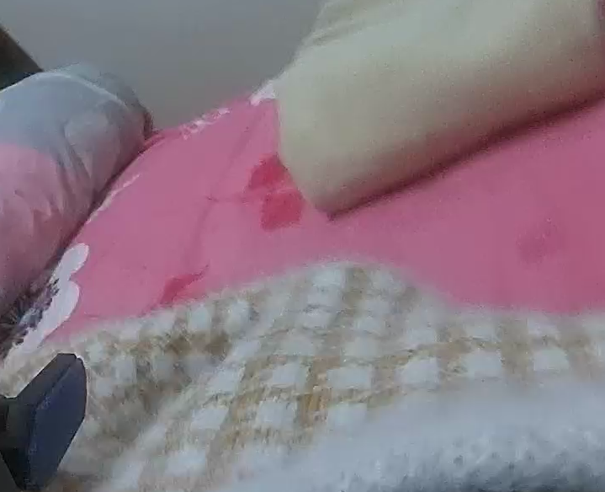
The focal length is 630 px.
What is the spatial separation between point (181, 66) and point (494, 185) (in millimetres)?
1428

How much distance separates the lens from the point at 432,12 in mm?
391

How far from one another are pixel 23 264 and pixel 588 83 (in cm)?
62.9

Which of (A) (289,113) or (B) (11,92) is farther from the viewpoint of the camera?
(B) (11,92)

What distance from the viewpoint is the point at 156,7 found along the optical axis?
1490mm

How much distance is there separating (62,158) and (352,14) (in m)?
0.470

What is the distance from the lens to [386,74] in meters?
0.372

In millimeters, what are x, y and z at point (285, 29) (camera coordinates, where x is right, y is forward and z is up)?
(-30, 1436, 507)

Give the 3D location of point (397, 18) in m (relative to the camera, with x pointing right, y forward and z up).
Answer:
(0.069, 0.418, 0.155)

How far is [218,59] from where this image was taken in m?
1.562

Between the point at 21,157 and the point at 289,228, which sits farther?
the point at 21,157

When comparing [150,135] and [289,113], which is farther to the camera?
[150,135]

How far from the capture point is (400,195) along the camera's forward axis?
38.5cm

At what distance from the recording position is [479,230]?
0.310m

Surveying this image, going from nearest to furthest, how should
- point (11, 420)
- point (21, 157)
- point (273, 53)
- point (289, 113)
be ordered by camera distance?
point (11, 420), point (289, 113), point (21, 157), point (273, 53)

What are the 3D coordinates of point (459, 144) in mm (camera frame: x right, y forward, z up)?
(92, 360, 58)

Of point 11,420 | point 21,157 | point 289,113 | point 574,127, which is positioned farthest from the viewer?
point 21,157

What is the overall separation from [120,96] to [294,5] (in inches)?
25.35

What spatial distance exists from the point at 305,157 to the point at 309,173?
1.1 cm

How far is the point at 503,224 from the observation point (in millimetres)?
299

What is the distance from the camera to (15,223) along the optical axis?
70.2 centimetres

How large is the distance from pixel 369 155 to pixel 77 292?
1.222 feet

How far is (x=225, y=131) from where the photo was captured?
2.273 feet
